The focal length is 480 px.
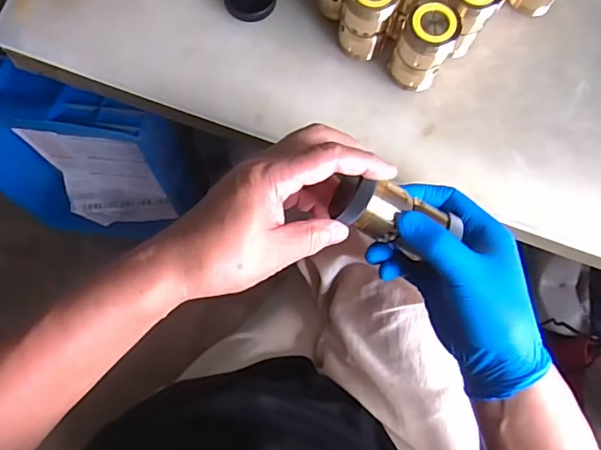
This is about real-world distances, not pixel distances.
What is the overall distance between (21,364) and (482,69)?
0.405 meters

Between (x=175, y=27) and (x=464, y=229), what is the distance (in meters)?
0.293

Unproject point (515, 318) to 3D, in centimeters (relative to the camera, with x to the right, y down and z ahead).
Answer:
(13.8, 6.0, 31.4)

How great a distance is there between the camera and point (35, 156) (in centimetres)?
98.5

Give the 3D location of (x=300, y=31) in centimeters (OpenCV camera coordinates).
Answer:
(0.0, -16.8, 41.3)

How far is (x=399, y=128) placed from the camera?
1.330ft

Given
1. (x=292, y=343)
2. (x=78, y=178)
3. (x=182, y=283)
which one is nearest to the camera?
(x=182, y=283)

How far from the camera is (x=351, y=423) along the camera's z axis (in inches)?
16.53

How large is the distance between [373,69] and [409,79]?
3.8 cm

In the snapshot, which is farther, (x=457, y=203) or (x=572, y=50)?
(x=572, y=50)

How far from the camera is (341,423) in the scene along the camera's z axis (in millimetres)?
414

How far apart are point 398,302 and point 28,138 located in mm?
843

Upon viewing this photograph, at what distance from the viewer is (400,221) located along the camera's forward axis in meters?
0.320

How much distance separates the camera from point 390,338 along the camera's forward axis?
0.441 m

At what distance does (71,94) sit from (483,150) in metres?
0.551

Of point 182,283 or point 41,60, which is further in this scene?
point 41,60

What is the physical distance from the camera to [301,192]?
1.176ft

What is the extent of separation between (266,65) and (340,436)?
0.316 m

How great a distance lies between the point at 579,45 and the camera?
41.5 cm

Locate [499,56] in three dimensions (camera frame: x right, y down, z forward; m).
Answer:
(0.172, -0.146, 0.415)

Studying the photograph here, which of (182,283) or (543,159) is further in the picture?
(543,159)

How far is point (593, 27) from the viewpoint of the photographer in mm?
414

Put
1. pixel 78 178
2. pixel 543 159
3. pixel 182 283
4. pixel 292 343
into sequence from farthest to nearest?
1. pixel 78 178
2. pixel 292 343
3. pixel 543 159
4. pixel 182 283
